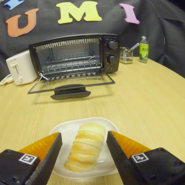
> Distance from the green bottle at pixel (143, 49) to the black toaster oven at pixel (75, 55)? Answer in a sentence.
The 3D distance between the black toaster oven at pixel (75, 55) and the green bottle at pixel (143, 49) comes to 40.3 cm.
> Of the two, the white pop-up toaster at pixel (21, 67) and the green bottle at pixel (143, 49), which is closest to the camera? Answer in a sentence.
Of the two, the white pop-up toaster at pixel (21, 67) and the green bottle at pixel (143, 49), the one nearest the camera is the white pop-up toaster.
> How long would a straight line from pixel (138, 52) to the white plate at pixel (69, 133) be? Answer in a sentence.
distance from pixel (138, 52) to the white plate at pixel (69, 133) is roughly 89.3 cm
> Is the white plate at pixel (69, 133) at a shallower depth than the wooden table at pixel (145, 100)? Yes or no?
yes
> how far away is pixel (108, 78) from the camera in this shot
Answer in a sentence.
From the viewpoint of this photo, pixel (108, 78) is 35.4 cm away.
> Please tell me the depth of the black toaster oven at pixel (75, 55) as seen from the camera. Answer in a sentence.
Relative to the camera, the black toaster oven at pixel (75, 55) sits at a depth of 51.7 cm.
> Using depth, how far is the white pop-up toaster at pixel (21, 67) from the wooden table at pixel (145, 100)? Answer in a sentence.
The white pop-up toaster at pixel (21, 67) and the wooden table at pixel (145, 100) are 46.2 cm apart.
